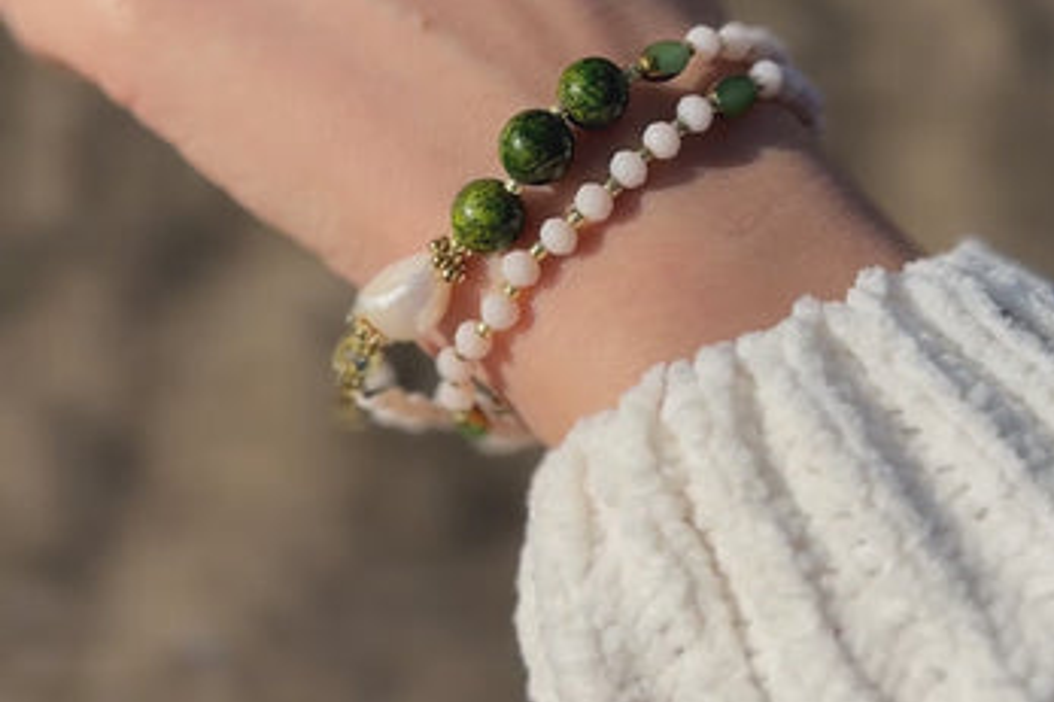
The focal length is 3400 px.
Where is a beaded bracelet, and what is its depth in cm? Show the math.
Pixel: (560, 235)
Opposite edges: (347, 405), (766, 28)
Size in pixels = √((766 - 347)² + (405 - 28)²) = 564 px
True size ≈ 6.7 cm
Depth = focal length · true size / size in pixels = 3400 · 6.7 / 564 = 40.4 cm
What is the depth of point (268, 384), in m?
0.549
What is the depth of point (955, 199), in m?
0.587
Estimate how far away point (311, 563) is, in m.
0.531
